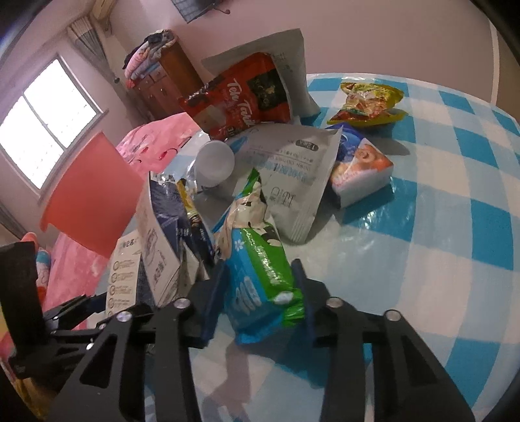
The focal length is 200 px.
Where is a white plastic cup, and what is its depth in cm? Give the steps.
Pixel: (214, 162)
Endpoints: (214, 140), (214, 186)
Apparent span = 186 - 140 = 46 px
True span ≈ 4.4 cm
Distance from the camera = focal length · true span / apparent span = 200 · 4.4 / 46 = 19.1 cm
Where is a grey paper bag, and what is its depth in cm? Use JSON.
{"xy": [292, 172], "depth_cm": 17.0}
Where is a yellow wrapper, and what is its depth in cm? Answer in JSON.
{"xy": [367, 101], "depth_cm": 18.1}
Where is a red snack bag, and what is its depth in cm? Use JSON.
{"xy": [240, 96], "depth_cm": 17.8}
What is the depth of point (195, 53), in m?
1.369
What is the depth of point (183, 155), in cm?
32.5
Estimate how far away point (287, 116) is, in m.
0.196
